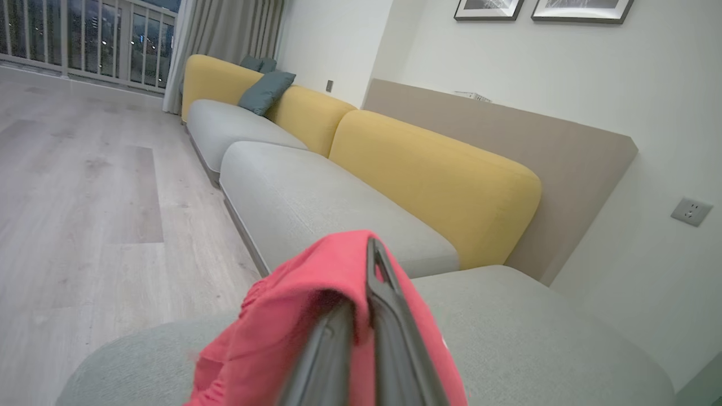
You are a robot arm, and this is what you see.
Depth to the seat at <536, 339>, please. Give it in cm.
Approx. 56.8 centimetres
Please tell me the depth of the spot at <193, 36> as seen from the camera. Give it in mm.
Approx. 3013 millimetres
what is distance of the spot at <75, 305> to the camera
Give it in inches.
Approx. 28.8 inches
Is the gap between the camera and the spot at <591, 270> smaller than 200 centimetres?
Yes
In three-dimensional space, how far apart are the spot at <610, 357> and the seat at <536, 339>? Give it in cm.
Approx. 18.5 centimetres
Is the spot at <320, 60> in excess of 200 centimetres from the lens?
Yes
